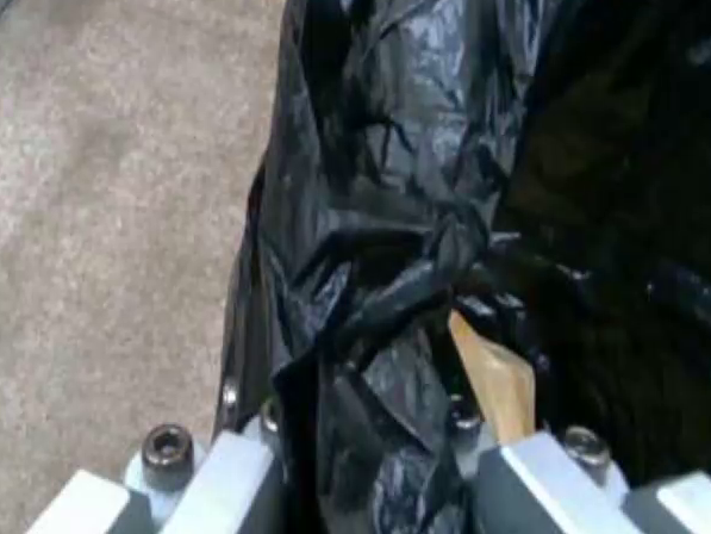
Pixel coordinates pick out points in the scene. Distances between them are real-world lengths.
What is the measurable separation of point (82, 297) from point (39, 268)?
4.2cm

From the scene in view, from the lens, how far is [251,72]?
0.555 meters

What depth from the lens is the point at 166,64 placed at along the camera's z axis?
542 mm

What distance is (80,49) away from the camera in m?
0.533

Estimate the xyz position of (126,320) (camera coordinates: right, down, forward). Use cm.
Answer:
(-17.1, 3.0, 41.7)

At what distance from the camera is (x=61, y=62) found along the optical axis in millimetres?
521

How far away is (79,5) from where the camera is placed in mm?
559

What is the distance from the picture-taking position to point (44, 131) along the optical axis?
0.482 m

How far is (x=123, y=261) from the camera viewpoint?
438mm

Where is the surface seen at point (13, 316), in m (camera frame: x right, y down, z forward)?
(-0.254, 0.028, 0.401)

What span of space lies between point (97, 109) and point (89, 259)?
127mm

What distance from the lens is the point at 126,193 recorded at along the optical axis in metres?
0.468

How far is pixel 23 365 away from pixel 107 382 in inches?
2.44

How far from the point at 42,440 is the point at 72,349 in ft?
0.177

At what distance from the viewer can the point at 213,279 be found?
0.446 meters

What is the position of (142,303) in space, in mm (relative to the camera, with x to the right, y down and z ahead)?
(-162, 21, 425)
